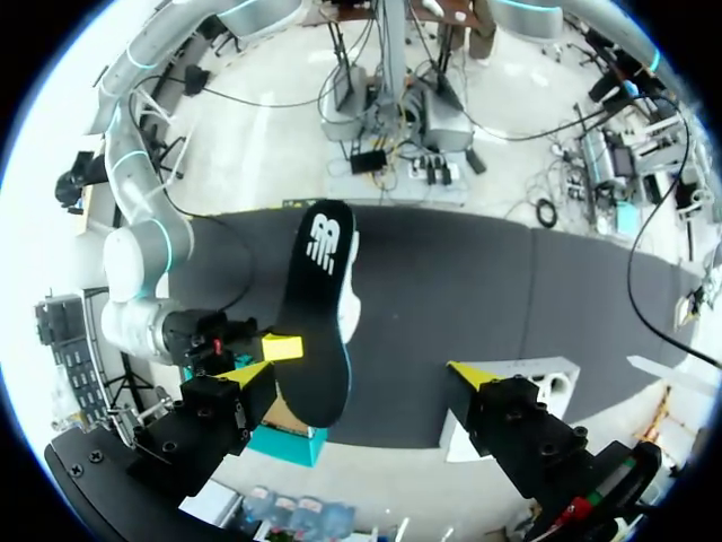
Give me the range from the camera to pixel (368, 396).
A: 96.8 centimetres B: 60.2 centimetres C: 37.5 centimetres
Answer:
B
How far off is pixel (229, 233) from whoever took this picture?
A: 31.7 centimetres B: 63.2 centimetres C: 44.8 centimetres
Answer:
B
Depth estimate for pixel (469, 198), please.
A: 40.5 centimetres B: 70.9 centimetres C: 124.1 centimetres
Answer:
C
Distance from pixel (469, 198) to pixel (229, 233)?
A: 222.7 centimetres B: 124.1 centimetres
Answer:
B
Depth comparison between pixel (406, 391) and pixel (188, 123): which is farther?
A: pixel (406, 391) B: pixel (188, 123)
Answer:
B
